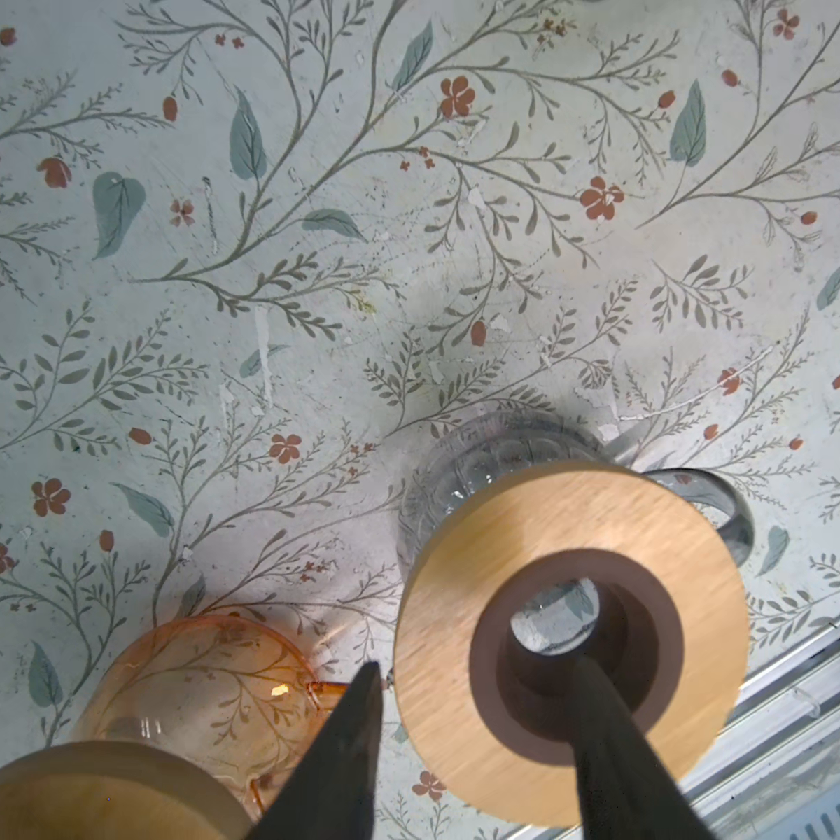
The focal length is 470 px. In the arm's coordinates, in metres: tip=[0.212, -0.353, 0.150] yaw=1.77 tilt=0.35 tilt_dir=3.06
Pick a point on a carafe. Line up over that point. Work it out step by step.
Carafe: at (495, 450)
Where the gripper would land: (459, 612)
Offset right in the image ≈ 0.023 m
Offset up in the image ≈ 0.023 m
Image right, in the arm's axes = (cos(yaw), sin(yaw)) = (cos(1.77), sin(1.77)) = (-0.198, 0.980)
Image up, in the arm's axes = (-sin(yaw), cos(yaw)) = (-0.980, -0.198)
Move = offset right × image right + offset up × image up = 0.023 × (-0.198, 0.980) + 0.023 × (-0.980, -0.198) = (-0.027, 0.018) m
Target = tip + move = (0.212, -0.353) + (-0.027, 0.018) = (0.185, -0.335) m
Distance to move = √((-0.027)² + 0.018²) = 0.032 m
Lined up already (within 0.02 m)? 0.032 ≥ 0.02, so no
